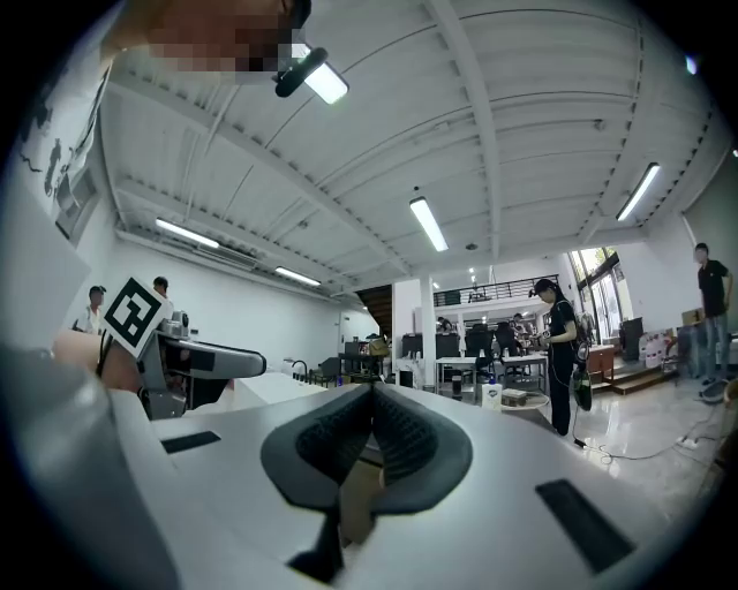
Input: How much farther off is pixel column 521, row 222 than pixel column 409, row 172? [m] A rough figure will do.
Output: Roughly 0.6 m farther from the camera.
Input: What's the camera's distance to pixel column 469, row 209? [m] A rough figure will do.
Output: Depth: 2.4 m.
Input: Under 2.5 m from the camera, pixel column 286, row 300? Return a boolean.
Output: false
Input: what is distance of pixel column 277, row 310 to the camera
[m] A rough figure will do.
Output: Estimated at 5.1 m.
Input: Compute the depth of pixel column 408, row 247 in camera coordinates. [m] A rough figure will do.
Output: It's 3.6 m away.
